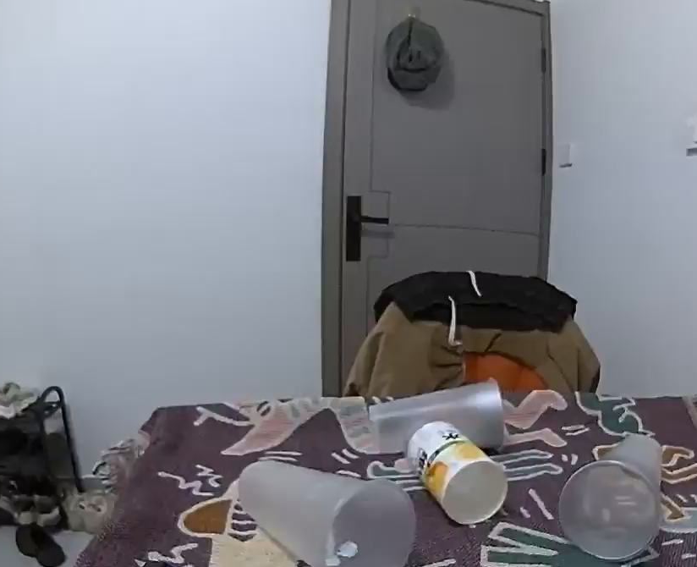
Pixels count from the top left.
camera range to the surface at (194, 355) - 1.9m.
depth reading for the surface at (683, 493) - 0.4m.
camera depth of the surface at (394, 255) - 1.9m.
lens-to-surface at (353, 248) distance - 1.9m.
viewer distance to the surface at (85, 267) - 1.8m.
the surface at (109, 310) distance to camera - 1.8m.
